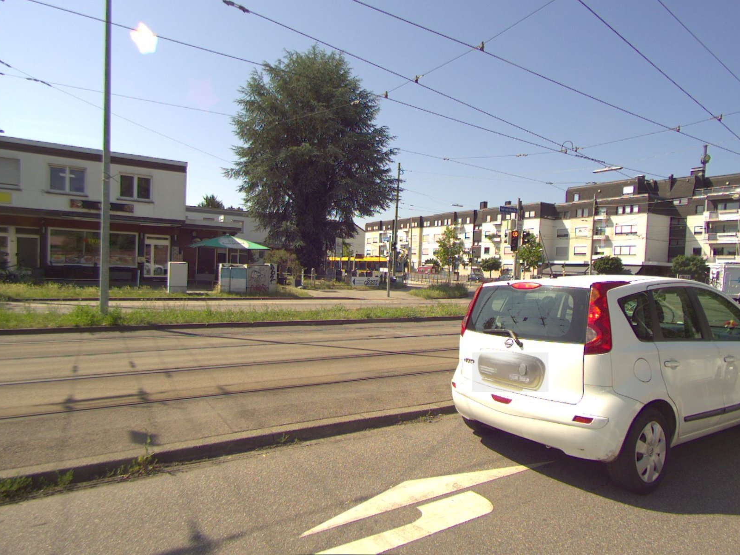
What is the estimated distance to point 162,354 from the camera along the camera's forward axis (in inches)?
275

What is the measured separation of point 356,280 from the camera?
30172 mm

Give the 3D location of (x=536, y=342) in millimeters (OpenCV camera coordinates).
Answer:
(1258, 480, 3539)

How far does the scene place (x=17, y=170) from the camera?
21.7 metres

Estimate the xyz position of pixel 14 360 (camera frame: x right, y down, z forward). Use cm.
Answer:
(-500, 112, 613)

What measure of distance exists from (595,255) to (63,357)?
67.1m

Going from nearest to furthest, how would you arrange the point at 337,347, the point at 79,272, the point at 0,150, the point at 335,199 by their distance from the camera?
the point at 337,347 → the point at 0,150 → the point at 79,272 → the point at 335,199

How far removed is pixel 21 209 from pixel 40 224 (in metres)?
2.13

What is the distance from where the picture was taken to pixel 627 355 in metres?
3.36

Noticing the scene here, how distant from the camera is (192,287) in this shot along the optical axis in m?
22.4

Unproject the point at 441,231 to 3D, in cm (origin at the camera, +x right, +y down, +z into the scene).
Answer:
(1218, -754, 7871)

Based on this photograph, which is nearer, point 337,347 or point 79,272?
point 337,347

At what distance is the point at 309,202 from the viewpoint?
3739 cm

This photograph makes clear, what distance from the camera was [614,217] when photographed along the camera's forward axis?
220 feet

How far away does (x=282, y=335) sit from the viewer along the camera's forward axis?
31.1 ft

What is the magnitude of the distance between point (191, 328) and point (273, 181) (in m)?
27.9

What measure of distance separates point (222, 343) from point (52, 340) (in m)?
2.92

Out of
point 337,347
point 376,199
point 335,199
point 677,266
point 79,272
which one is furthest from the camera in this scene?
point 677,266

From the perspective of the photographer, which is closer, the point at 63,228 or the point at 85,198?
the point at 85,198

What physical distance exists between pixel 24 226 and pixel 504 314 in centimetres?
2859

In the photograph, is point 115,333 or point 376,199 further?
point 376,199

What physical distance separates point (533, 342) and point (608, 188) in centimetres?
7666

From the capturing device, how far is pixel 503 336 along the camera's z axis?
3797 mm
